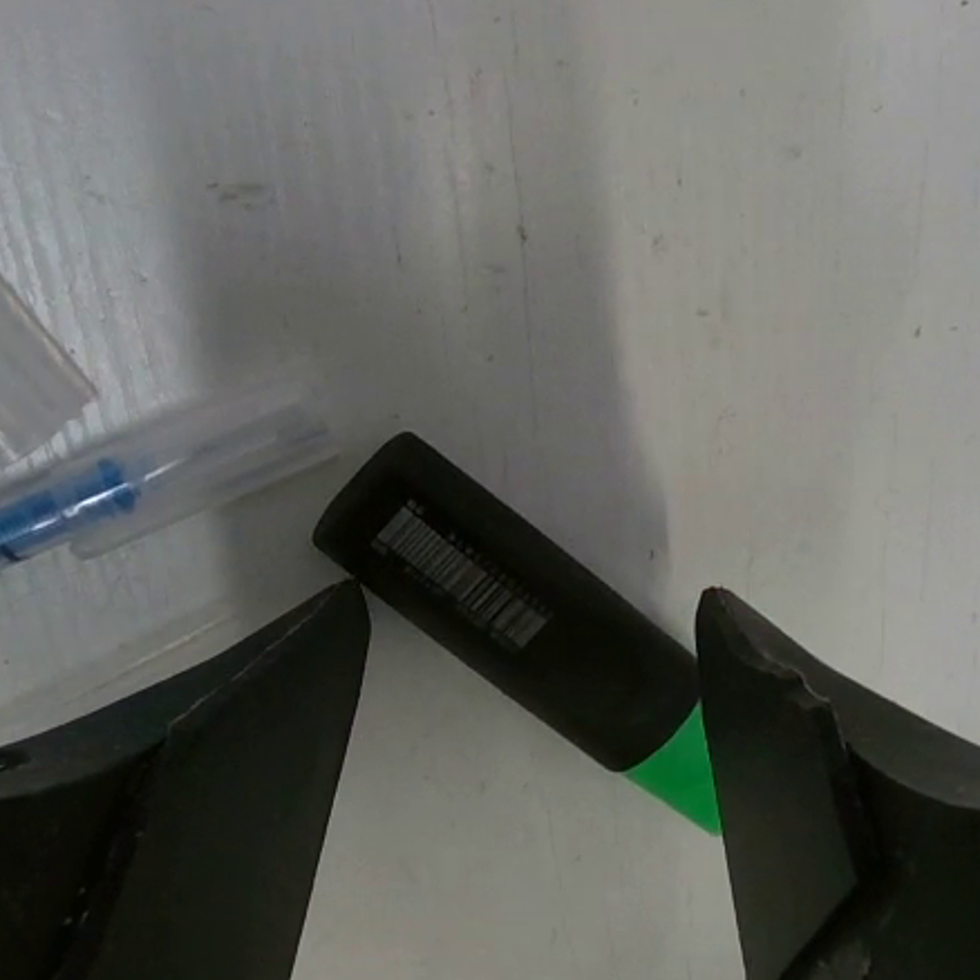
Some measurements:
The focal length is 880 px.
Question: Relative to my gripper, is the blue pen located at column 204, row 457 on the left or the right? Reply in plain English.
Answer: Left, I think.

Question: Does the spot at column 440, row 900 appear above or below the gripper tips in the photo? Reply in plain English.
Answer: The spot at column 440, row 900 appears below the gripper tips in the photo.

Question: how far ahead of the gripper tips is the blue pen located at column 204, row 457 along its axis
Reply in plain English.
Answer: 0.9 centimetres ahead.

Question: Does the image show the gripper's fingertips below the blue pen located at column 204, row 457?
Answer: Yes.

